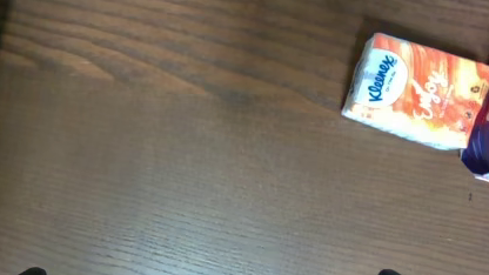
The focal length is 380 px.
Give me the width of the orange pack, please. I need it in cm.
About 7.5 cm
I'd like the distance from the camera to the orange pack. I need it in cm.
About 22.9 cm
